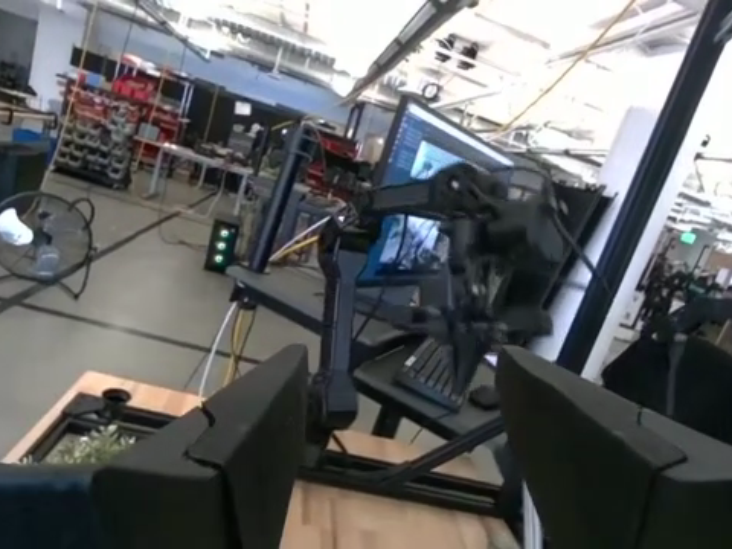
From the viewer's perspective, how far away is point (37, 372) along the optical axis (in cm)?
219.1

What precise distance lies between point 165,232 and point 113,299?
196.8 cm

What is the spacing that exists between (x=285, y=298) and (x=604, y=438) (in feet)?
3.858

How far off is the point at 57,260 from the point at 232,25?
319.2 centimetres

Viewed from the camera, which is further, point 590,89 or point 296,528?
point 590,89

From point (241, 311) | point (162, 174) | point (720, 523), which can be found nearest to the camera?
point (720, 523)

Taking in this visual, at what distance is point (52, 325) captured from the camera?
262.2 cm

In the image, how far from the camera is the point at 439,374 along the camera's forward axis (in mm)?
1158

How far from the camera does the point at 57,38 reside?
4669 millimetres

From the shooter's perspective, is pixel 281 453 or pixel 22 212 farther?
pixel 22 212

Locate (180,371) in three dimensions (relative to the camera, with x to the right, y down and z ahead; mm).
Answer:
(-994, 520, 2626)

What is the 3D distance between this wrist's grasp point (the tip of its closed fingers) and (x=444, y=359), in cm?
117.7

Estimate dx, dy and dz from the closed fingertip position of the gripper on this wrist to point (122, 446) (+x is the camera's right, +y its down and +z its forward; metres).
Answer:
(-0.221, 0.130, 0.315)

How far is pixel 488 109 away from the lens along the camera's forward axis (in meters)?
4.831

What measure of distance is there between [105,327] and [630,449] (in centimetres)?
316.6

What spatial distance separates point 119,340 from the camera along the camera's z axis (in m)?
2.719

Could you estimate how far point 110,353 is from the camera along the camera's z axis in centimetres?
256.2

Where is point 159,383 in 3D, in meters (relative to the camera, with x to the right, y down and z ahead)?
(-1.036, 0.547, 2.448)

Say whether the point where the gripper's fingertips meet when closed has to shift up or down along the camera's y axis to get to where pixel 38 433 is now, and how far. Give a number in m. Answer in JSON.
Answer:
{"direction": "down", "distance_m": 0.199}

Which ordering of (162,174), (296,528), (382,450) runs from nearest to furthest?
(296,528)
(382,450)
(162,174)

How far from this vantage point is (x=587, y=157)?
451.0 centimetres

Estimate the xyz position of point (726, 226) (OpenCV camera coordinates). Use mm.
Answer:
(3044, -405, 4171)

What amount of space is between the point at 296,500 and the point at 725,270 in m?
4.732

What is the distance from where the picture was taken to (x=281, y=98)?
5.126 metres

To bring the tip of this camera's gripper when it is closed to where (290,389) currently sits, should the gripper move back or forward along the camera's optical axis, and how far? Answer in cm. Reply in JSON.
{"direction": "back", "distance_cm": 2.2}

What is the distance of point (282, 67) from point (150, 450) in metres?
5.543
